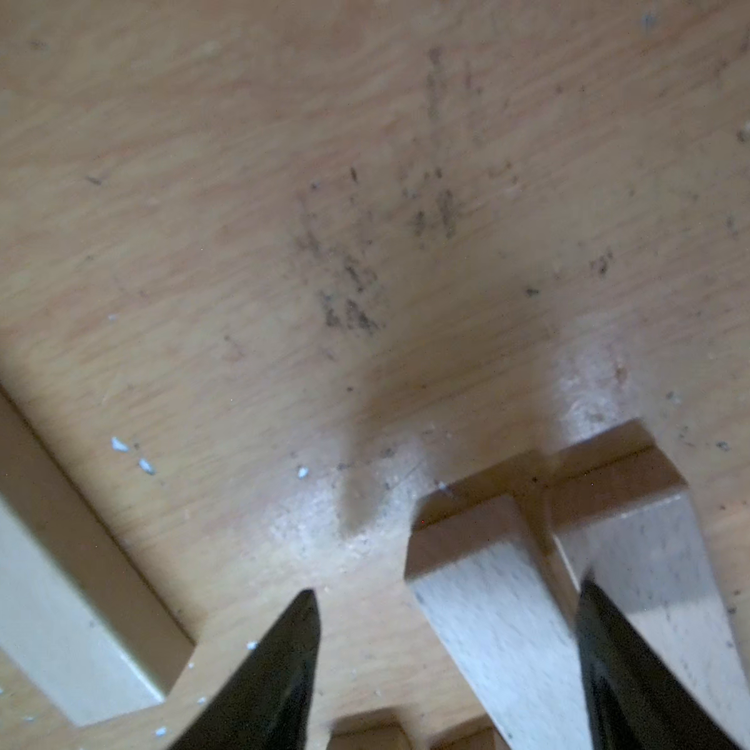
Quick one: depth of the plain plank at 620,511? A rough figure will do.

3 inches

From the wrist camera's point of view, how high or low is the plain plank at 620,511 relative to the gripper's aim? A rough figure will do.

up: 1 inch

Operator question: is the plain plank at 620,511 to the gripper's left in this view?

no

